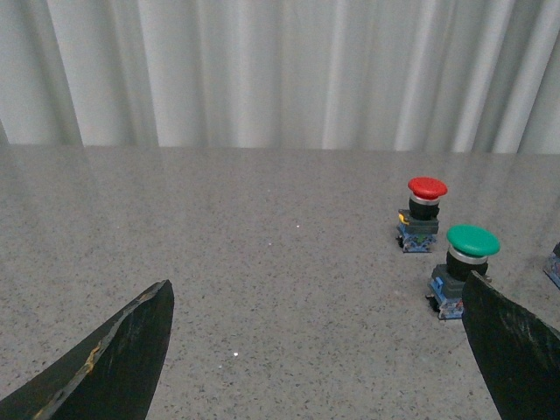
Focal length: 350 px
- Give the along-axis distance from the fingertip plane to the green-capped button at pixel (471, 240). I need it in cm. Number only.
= 15.1
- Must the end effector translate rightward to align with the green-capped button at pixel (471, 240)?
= yes
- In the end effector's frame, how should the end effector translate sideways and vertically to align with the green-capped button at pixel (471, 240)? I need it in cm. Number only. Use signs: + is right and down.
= (14.4, 8.6)
